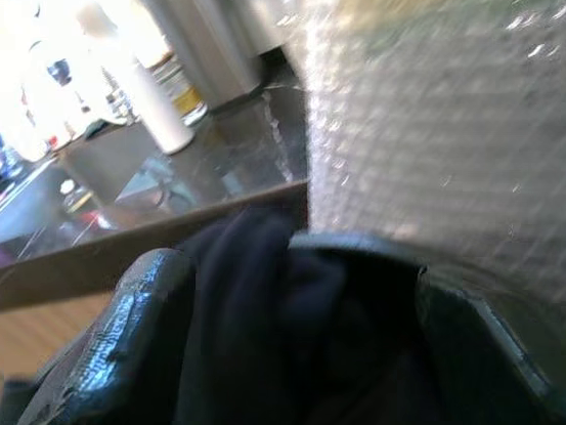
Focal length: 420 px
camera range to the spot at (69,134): 102.3 cm
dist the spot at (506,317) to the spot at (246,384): 7.6 cm
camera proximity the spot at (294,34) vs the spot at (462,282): the spot at (462,282)
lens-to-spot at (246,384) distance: 12.1 cm
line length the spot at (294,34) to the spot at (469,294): 13.4 cm
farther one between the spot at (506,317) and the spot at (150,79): the spot at (150,79)
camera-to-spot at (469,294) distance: 7.9 cm
